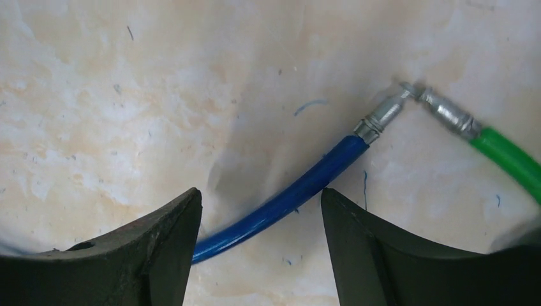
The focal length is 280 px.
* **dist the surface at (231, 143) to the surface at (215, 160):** 1.4 cm
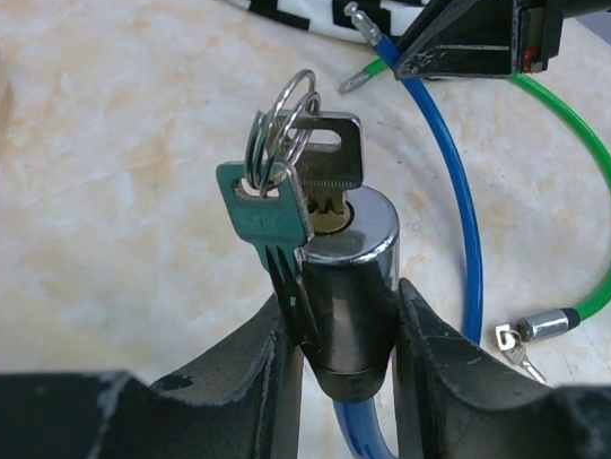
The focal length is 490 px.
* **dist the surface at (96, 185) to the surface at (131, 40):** 13.7 cm
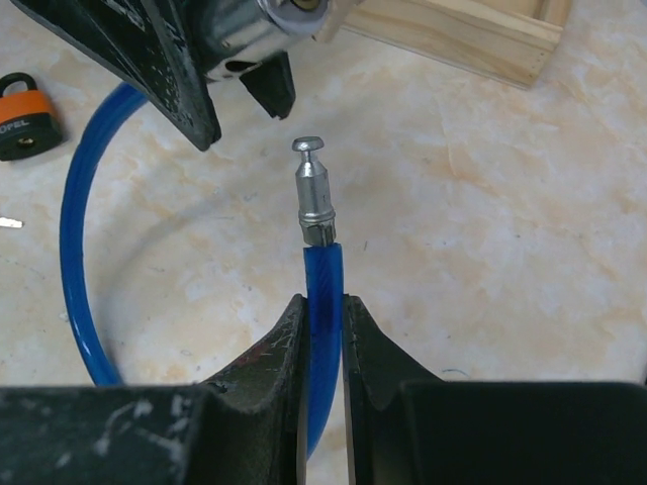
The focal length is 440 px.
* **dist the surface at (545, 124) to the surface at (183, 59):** 30.9 cm
